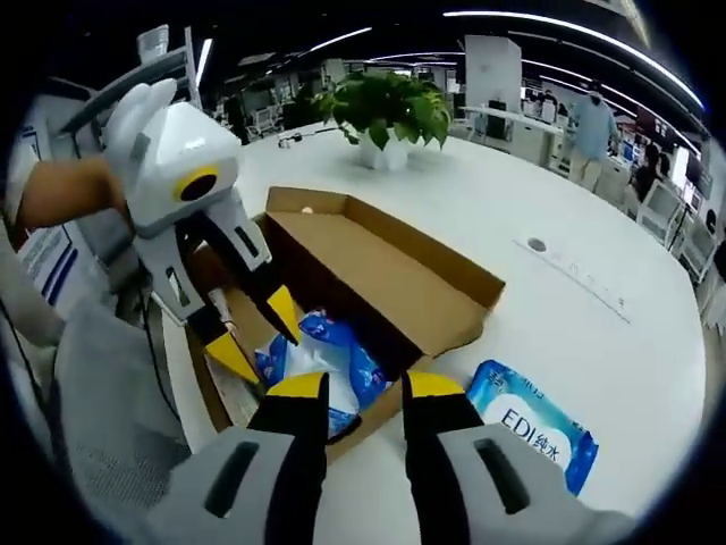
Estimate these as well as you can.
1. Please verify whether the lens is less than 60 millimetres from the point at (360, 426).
Nope
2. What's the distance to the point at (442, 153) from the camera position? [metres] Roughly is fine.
0.73
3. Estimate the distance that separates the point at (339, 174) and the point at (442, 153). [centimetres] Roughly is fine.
38
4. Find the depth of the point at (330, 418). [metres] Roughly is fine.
0.15
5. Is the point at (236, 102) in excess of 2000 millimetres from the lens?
Yep
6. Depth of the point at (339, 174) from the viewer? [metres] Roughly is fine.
0.63
